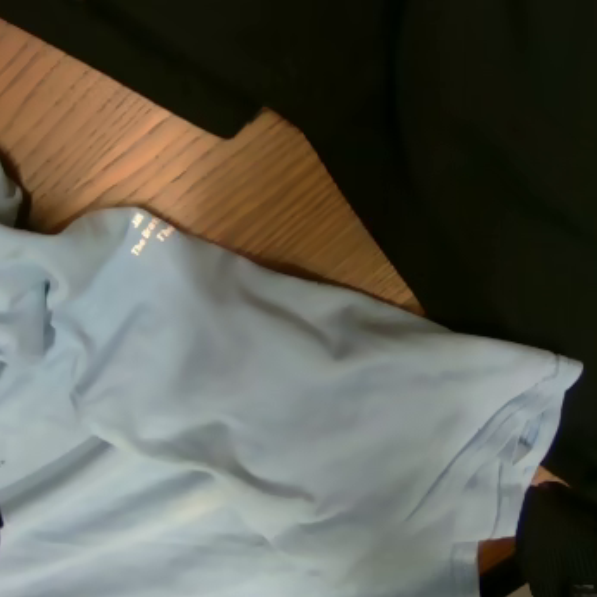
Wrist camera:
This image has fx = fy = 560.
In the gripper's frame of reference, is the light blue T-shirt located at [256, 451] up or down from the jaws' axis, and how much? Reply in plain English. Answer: It's 15.8 centimeters down.
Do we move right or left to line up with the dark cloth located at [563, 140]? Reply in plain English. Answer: Right for the dark cloth located at [563, 140].
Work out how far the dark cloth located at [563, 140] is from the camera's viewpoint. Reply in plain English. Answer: Its depth is about 30.3 centimeters.
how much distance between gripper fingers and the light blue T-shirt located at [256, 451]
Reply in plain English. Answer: 26.3 centimeters from the fingertips.
